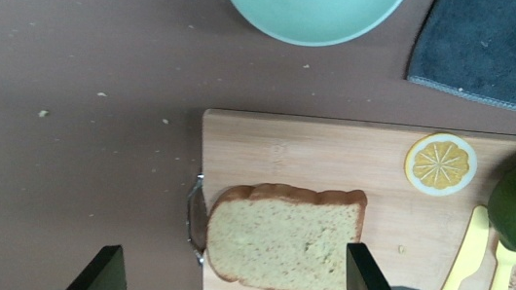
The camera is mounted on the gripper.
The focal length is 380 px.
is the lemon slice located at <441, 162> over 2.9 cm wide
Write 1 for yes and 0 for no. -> 1
